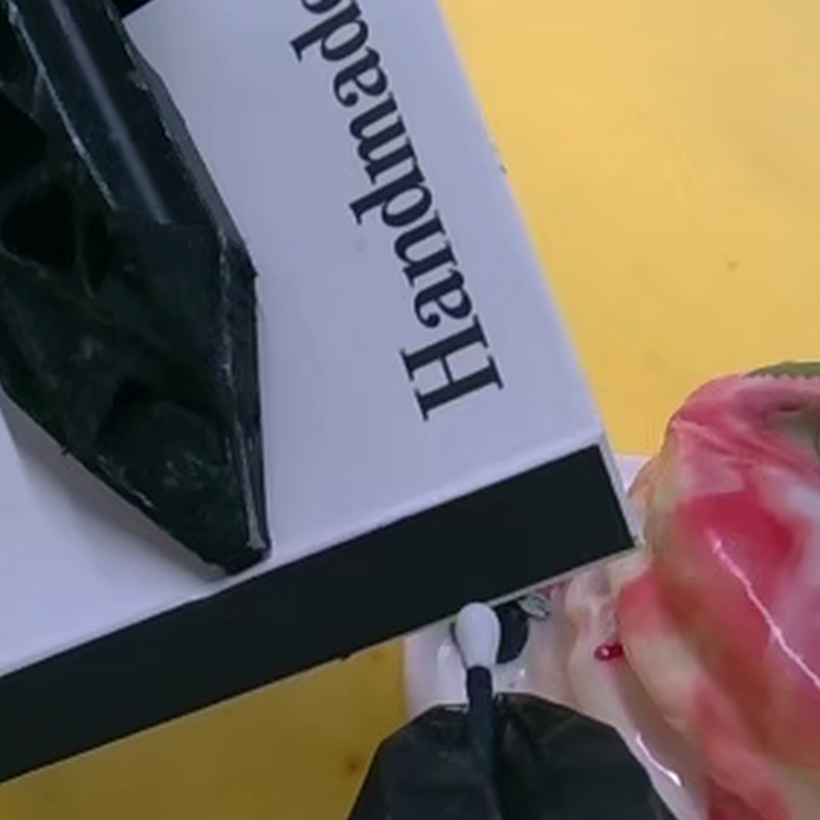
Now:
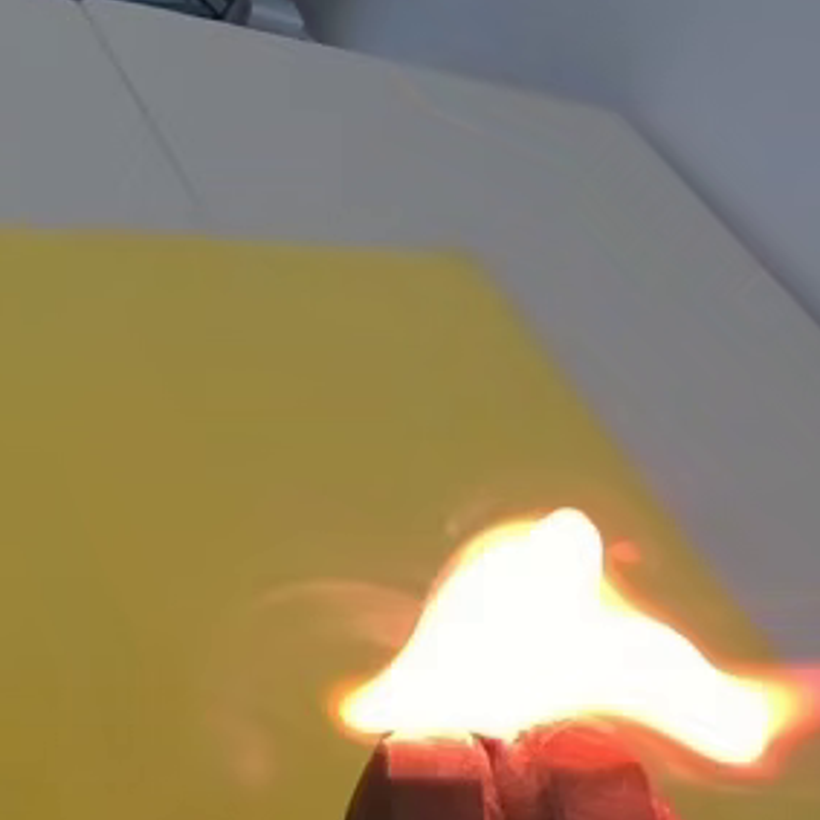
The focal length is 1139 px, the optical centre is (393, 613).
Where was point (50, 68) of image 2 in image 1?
out of view
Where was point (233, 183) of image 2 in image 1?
out of view
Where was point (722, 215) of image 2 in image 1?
out of view
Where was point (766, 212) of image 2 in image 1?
out of view
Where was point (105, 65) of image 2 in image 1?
out of view
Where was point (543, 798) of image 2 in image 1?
on the gripper
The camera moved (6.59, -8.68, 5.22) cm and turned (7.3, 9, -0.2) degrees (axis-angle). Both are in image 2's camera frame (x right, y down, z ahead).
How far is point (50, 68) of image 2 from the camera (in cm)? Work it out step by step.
Same point in image 1: out of view, so can't triangulate
Depth ≈ 49.4 cm
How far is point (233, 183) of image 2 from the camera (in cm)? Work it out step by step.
Same point in image 1: out of view, so can't triangulate
Depth ≈ 49.1 cm
